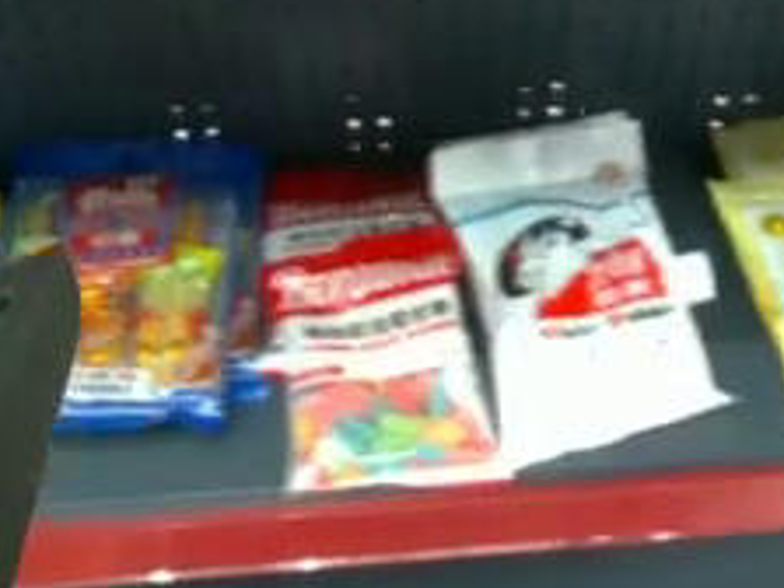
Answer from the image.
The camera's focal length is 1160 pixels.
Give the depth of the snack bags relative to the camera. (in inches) roughly 26.2 inches
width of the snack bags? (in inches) roughly 4.7 inches
